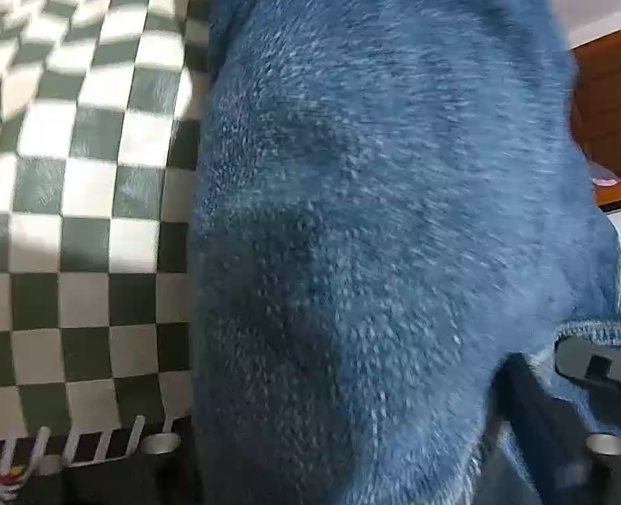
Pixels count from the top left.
The distance from the camera to the spot at <157, 354> is 4 inches.
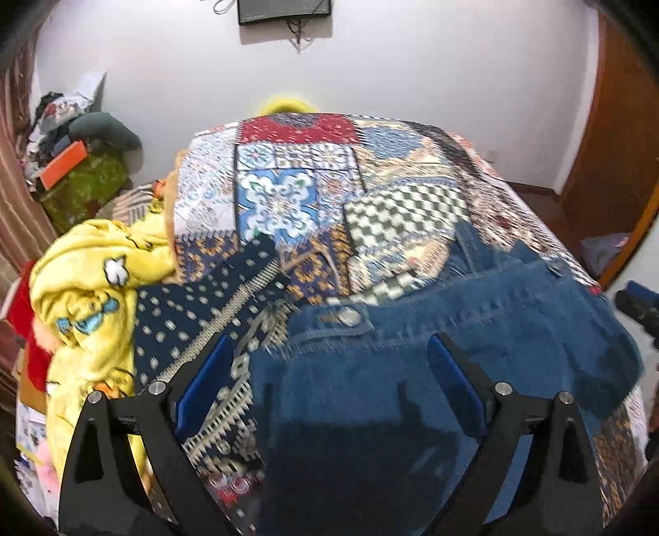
The distance from the camera to the spot at <455, 115> is 43 inches.
